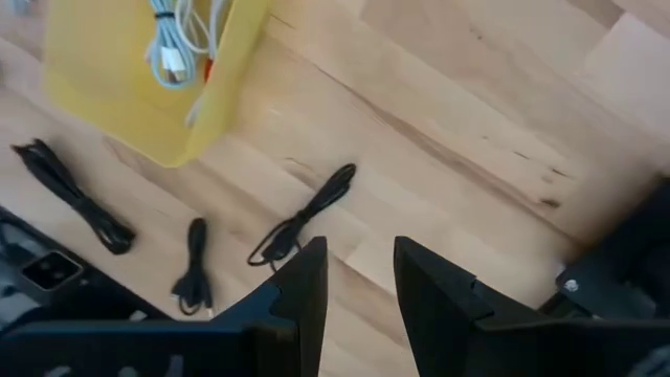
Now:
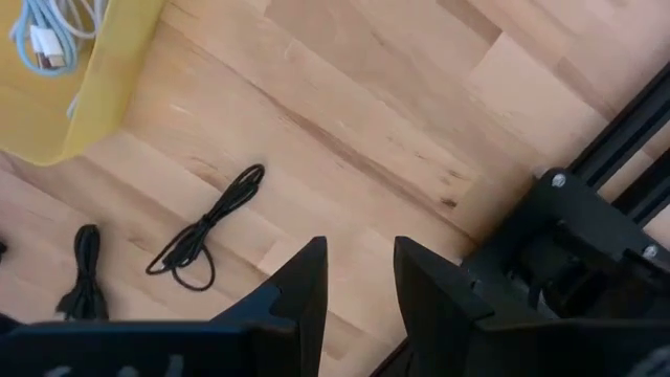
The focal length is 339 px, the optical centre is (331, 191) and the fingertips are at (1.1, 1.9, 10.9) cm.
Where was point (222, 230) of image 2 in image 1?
[314, 226]
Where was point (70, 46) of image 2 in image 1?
[190, 62]
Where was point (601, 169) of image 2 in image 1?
out of view
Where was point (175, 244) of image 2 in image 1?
[272, 238]
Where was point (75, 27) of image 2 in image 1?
[194, 44]
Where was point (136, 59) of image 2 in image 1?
[243, 68]
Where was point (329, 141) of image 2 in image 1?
[421, 141]
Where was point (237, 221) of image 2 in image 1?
[328, 218]
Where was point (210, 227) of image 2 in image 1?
[304, 223]
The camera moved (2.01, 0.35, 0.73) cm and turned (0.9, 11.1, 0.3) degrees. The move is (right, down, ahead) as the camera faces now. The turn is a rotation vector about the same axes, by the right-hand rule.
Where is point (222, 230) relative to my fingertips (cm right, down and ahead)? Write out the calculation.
Match in image 1: (314, 226)
Lens distortion: small
Without the rotation = (314, 226) rotated by (-0.9, -11.1, -0.3) degrees = (247, 233)
Parallax in x = 247 − 222 = 25 px
Pixels from centre = 247 − 331 = -84 px
Depth = (focal length × move right − pixels from centre × move ahead) ÷ parallax = (339 × 2.01 − (-84) × 0.73) ÷ 25 = (681.39 − (-61.32)) ÷ 25 = 742.71 ÷ 25 = 29.7 cm
Right of the camera = (x − centre x) × depth ÷ focal length = (222 − 331) × 29.7 ÷ 339 = -9.5 cm
Down from the camera = (y − centre y) × depth ÷ focal length = (230 − 191) × 29.7 ÷ 339 = 3.4 cm
Offset = (right, down, depth) − fingertips = (-9.5, 3.4, 29.7) − (1.1, 1.9, 10.9) = (-10.6, 1.5, 18.8) cm
If I closed now, would that point be between the fingertips? no
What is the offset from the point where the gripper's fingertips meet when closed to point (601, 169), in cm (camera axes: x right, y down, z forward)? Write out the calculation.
Match in image 1: out of view, so can't triangulate
Depth by eye ≈ 26.2 cm
Right of the camera ≈ 21.2 cm
Down from the camera ≈ -1.7 cm
Offset = (right, down, depth) − fingertips = (21.2, -1.7, 26.2) − (1.1, 1.9, 10.9) = (20.1, -3.6, 15.3) cm
If I closed now, would that point be between the fingertips? no
